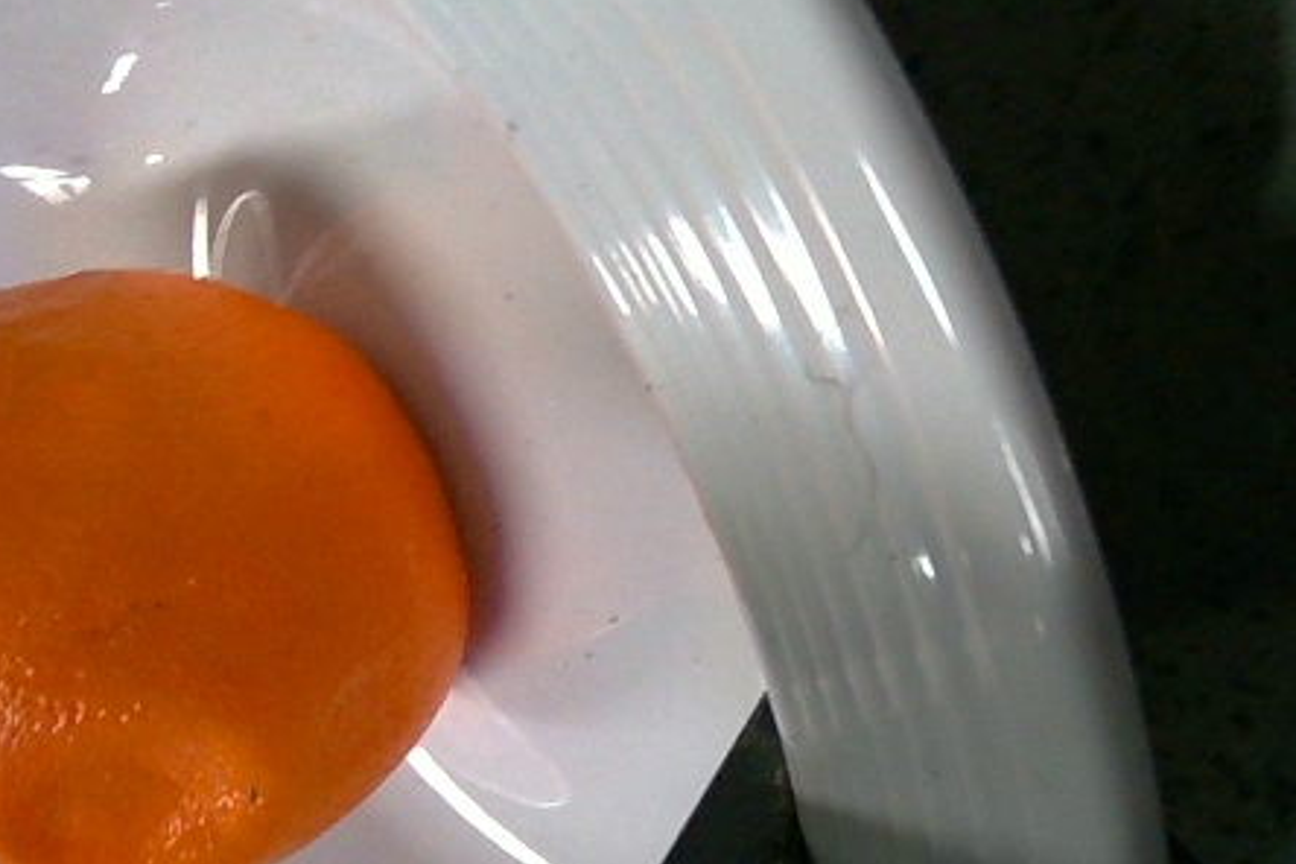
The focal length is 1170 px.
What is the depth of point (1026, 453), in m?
0.058
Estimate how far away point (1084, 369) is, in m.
0.097
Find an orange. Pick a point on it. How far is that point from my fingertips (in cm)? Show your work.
Where the fingertips would meet: pixel (875, 719), depth: about 10.0 cm
Orange: pixel (144, 576), depth: about 11.2 cm
Forward = object depth - fingertip depth = 11.2 - 10.0 = 1.2 cm
Right of the fingertips: about -7.0 cm
Down from the fingertips: about -1.1 cm
Straight-line distance = sqrt(forward^2 + right^2 + down^2) = sqrt(1.2^2 + (-7.0)^2 + (-1.1)^2) = 7.2 cm
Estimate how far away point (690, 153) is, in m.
0.062
